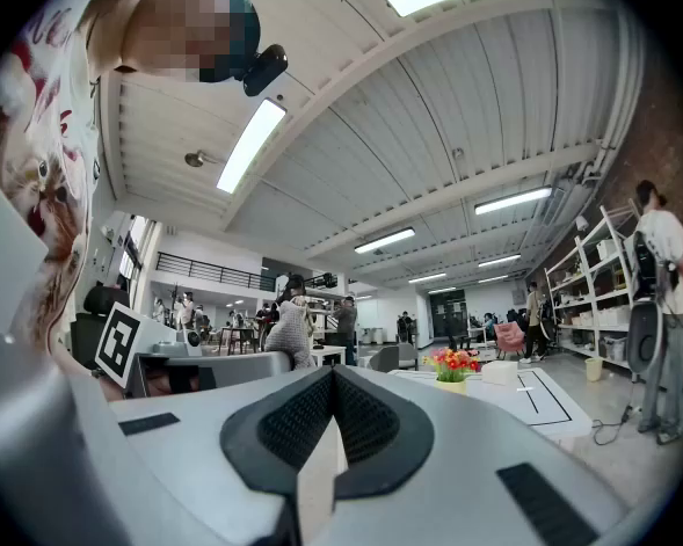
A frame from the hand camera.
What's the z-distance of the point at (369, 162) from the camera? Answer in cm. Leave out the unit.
196.5
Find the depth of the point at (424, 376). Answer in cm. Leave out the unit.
81.7
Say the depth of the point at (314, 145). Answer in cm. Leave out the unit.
170.9
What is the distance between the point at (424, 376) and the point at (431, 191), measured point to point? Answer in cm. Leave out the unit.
258.3
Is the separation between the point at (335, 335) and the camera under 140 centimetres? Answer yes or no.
no
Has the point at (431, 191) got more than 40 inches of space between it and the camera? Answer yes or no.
yes
